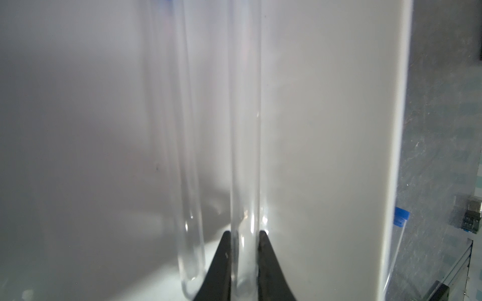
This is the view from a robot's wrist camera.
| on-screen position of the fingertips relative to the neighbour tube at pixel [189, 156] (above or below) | Below |
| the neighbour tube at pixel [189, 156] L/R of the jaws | Left |
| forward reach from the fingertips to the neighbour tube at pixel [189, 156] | 13mm |
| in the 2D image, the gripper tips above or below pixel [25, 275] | Above |
